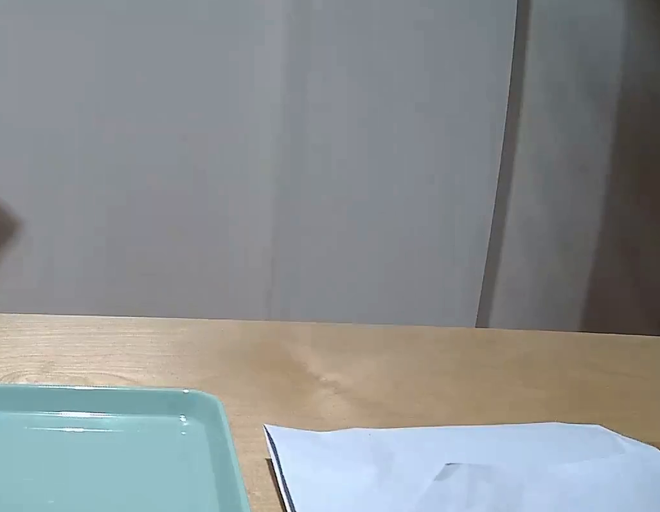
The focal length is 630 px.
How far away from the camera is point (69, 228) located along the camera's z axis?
1557mm

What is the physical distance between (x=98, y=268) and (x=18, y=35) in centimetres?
60.5

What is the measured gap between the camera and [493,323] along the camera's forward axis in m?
1.963

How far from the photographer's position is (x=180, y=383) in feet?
1.298

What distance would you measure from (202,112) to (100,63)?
0.907 ft

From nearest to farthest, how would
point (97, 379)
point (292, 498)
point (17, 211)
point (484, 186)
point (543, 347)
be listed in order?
point (292, 498) → point (97, 379) → point (543, 347) → point (17, 211) → point (484, 186)

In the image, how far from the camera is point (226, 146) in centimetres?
163.6

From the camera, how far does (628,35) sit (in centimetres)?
196.3

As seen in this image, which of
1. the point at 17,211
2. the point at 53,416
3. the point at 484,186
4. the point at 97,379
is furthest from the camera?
the point at 484,186

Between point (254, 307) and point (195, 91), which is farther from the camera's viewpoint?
point (254, 307)

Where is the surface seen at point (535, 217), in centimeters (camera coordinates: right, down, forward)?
(59.5, -11.6, 195.2)

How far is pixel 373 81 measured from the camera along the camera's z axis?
1.558 meters

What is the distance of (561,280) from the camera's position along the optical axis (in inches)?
79.22

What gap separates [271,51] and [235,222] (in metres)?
0.428

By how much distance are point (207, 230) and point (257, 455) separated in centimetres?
138.5

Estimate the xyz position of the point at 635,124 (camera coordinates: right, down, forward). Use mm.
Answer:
(910, -397, 2010)

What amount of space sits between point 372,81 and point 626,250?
103.3 centimetres

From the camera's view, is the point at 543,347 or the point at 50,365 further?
the point at 543,347

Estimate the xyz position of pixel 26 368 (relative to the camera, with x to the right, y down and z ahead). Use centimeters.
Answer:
(-20.4, 7.2, 39.3)

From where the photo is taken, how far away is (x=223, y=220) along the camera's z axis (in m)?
1.661

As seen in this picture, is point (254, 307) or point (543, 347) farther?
point (254, 307)

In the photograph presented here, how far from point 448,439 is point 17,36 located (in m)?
1.556

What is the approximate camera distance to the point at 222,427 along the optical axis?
30.3cm
